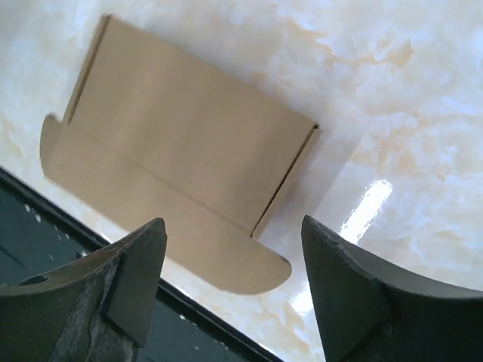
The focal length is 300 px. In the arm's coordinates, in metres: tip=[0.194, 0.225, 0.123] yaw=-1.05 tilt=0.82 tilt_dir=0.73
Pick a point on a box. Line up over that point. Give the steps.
Box: pixel (161, 136)
Where the gripper would land: (254, 205)
Gap right in the picture ≈ -0.069 m
Gap up in the picture ≈ 0.049 m
Picture right, in the arm's axes = (cos(yaw), sin(yaw)) = (cos(-1.05), sin(-1.05)) = (0.498, -0.867)
Picture up, in the arm's axes = (-sin(yaw), cos(yaw)) = (0.867, 0.498)
Move = gap right * picture right + gap up * picture up = -0.069 * (0.498, -0.867) + 0.049 * (0.867, 0.498) = (0.008, 0.084) m
Goal = tip + move = (0.194, 0.225) + (0.008, 0.084) = (0.202, 0.309) m
Distance to move = sqrt(0.008^2 + 0.084^2) = 0.084 m
Lined up before the move (within 0.02 m)? 0.084 >= 0.02, so no
